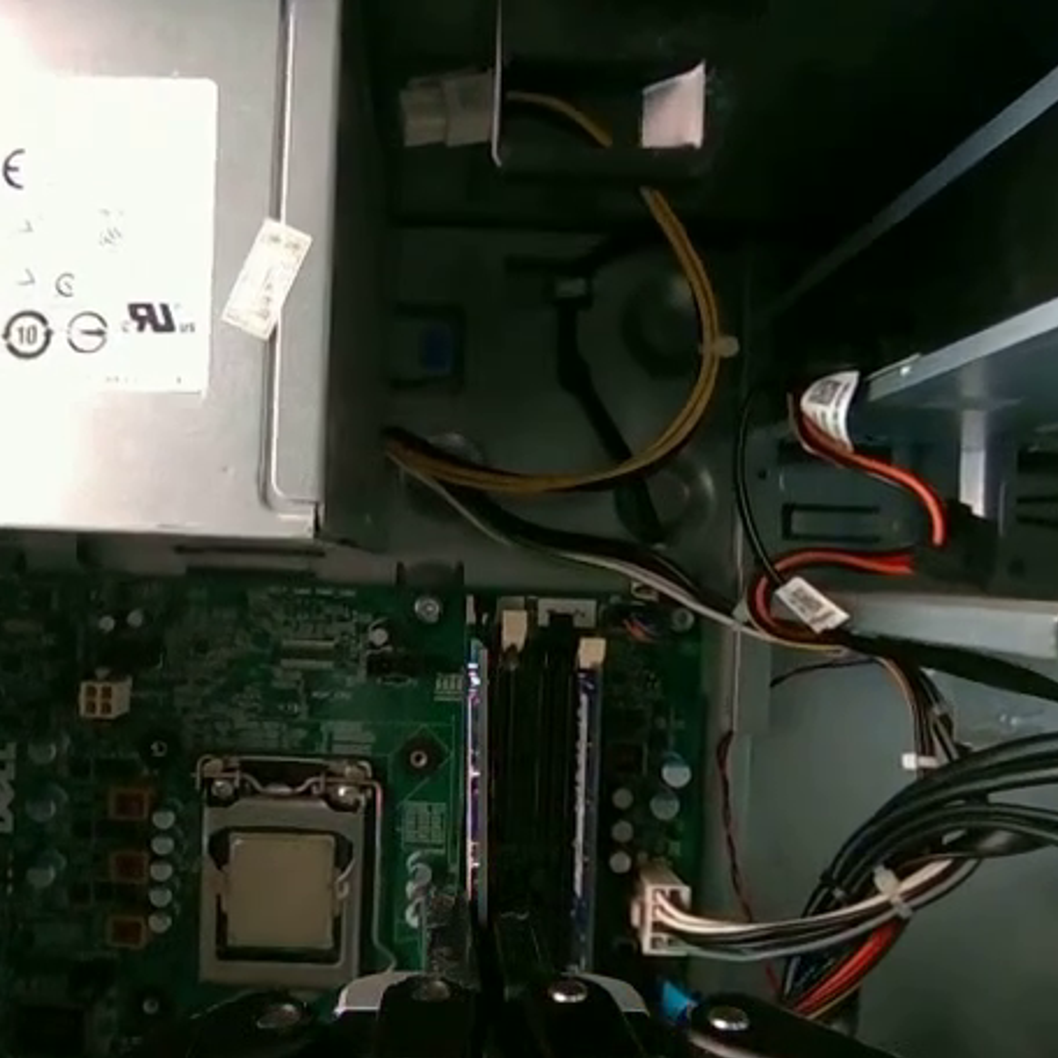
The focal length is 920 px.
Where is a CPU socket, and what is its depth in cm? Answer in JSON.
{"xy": [284, 824], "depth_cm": 26.0}
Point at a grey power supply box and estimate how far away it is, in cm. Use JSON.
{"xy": [26, 254], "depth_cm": 12.4}
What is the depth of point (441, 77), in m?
0.184
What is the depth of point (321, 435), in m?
0.124
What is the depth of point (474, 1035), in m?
0.094
